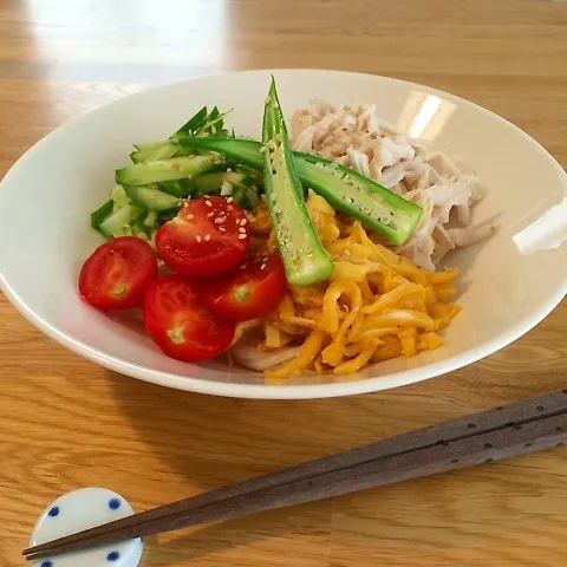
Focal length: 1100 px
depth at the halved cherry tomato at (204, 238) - 353 millimeters.
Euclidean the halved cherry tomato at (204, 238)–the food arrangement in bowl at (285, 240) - 27 millimeters.
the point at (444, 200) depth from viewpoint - 399 millimeters.
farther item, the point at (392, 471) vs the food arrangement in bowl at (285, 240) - The food arrangement in bowl at (285, 240).
